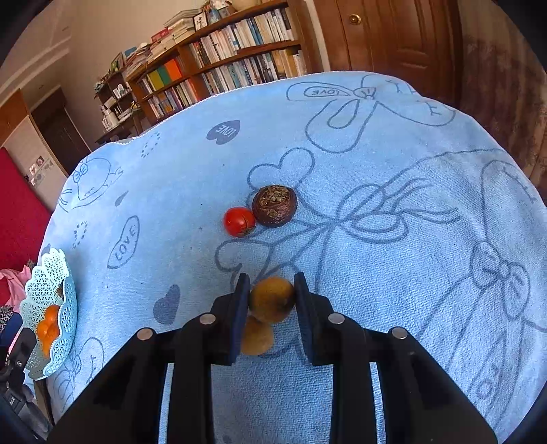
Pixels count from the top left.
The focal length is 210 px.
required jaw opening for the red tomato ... 2.7 cm
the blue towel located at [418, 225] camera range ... 14.0 cm
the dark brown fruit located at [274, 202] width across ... 3.8 cm
